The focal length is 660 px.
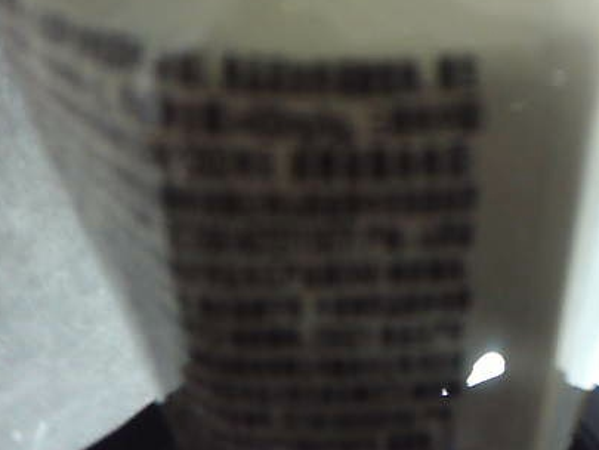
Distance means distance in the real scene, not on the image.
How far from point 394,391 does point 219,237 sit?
0.062 feet

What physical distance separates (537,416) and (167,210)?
0.153ft

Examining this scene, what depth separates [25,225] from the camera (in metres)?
0.27

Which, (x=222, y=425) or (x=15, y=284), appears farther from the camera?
(x=15, y=284)

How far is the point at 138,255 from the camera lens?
78 mm

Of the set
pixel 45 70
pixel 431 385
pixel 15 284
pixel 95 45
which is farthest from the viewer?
pixel 15 284

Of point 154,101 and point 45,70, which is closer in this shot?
point 154,101

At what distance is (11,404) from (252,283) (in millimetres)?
300

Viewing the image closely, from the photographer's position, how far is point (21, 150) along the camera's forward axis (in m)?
0.25

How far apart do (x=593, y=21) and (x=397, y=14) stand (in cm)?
6.8

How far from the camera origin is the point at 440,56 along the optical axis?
76 millimetres

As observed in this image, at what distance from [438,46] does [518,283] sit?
0.03 m

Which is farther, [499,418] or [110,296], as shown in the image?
[110,296]

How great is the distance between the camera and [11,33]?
15.2cm

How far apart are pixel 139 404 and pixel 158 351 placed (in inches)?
14.10

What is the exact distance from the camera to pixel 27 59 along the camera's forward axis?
0.15m

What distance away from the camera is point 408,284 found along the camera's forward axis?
0.171 ft

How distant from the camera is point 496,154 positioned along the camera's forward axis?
60 millimetres

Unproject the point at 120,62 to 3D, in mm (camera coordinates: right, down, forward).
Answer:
(-26, -24, 100)

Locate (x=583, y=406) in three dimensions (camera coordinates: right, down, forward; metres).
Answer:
(0.039, 0.025, 0.089)

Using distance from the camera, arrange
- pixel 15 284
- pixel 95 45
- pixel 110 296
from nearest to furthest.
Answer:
pixel 95 45 < pixel 15 284 < pixel 110 296

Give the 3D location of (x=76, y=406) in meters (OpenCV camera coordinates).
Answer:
(-0.111, 0.091, 0.359)

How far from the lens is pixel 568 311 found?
0.16m
